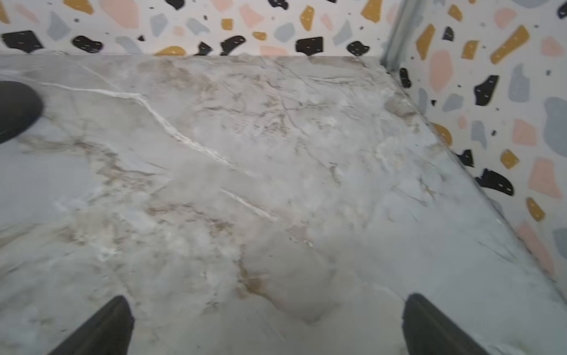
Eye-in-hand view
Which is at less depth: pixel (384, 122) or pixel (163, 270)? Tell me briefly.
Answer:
Pixel (163, 270) is in front.
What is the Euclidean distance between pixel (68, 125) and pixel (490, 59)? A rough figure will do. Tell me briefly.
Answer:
Looks like 56 centimetres.
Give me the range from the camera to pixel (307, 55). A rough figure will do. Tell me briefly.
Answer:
It's 54 centimetres away.
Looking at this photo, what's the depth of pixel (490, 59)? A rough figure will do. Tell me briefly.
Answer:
Roughly 39 centimetres.
